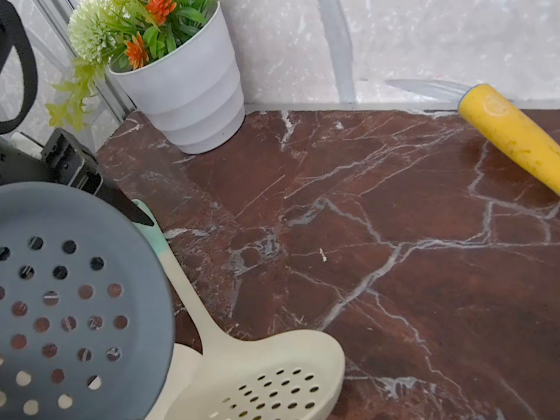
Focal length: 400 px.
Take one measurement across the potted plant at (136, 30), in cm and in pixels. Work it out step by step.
True size ≈ 16.8 cm
Opposite edges: (72, 13), (234, 57)
Apparent size = √((234 − 72)² + (57 − 13)²) = 168 px
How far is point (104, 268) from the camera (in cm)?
16.1
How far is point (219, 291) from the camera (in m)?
0.313
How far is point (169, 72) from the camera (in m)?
0.367
